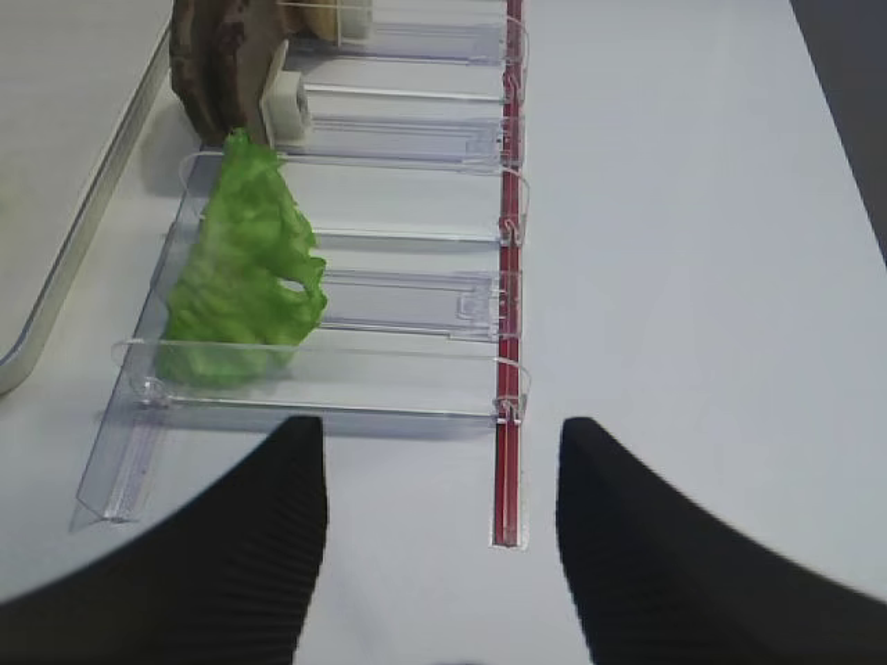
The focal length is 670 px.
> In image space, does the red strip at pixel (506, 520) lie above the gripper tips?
No.
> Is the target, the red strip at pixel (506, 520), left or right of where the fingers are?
It's right for the red strip at pixel (506, 520).
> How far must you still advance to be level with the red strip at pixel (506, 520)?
About 5.2 in.
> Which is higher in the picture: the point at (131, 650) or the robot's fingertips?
The robot's fingertips are higher in the picture.
